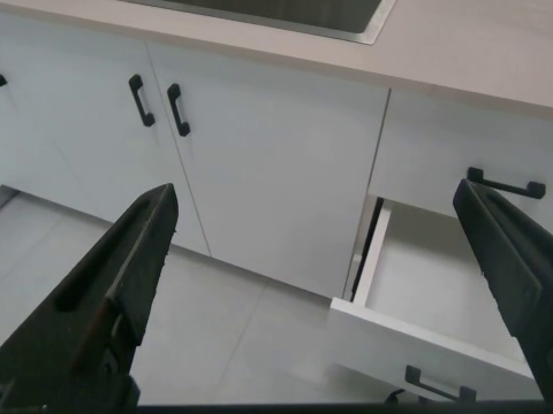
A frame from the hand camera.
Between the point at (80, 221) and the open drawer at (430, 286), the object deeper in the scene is the point at (80, 221).
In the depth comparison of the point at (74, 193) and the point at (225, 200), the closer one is the point at (225, 200).
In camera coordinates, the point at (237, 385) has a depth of 92.8 cm.
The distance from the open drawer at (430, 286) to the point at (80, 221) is 107.2 cm.
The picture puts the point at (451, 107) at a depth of 45.5 cm.
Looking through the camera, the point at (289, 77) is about 52.1 cm away.
